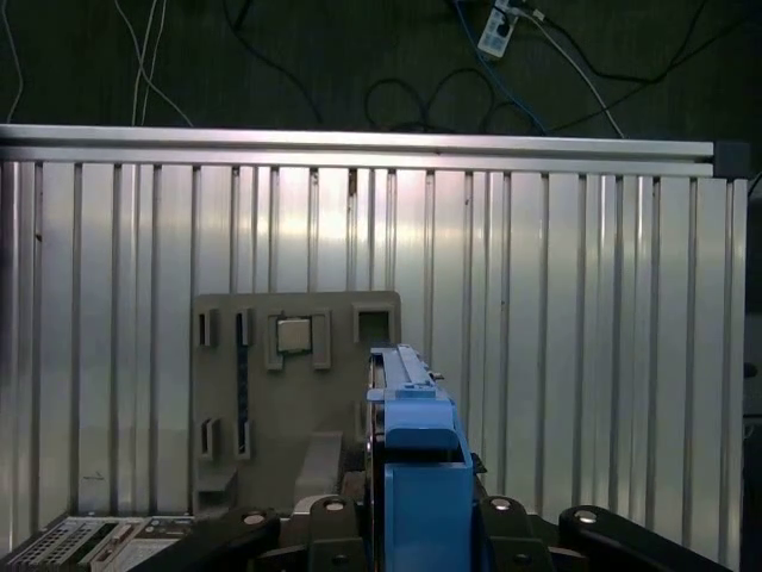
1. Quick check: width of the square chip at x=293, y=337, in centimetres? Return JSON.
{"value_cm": 3.1}
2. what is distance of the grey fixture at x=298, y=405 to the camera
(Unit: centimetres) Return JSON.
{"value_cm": 47.7}
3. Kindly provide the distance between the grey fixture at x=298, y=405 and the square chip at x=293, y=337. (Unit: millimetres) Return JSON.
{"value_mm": 70}
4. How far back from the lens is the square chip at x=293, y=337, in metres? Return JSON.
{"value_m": 0.468}
